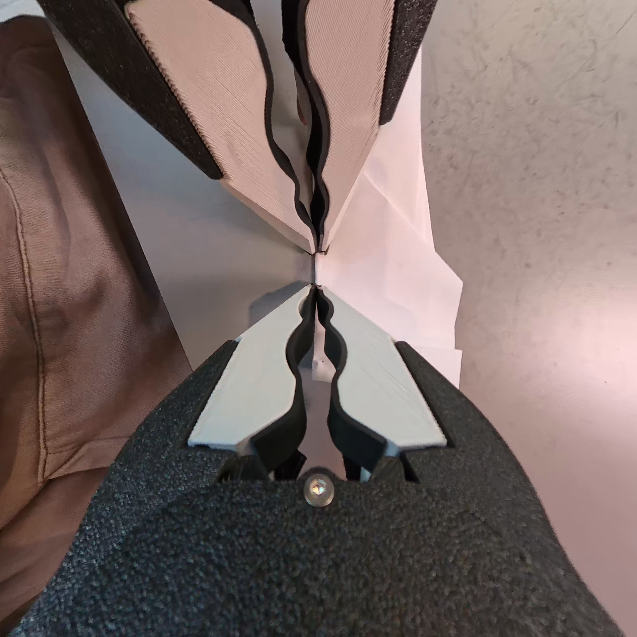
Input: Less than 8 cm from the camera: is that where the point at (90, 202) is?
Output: No.
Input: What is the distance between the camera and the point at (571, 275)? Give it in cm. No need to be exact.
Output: Roughly 15 cm.
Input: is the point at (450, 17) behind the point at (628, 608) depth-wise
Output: No.
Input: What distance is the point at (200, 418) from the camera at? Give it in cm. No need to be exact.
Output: Roughly 7 cm.
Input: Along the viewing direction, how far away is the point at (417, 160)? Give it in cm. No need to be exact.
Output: Roughly 14 cm.
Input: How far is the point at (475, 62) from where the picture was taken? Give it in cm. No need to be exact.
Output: Roughly 14 cm.
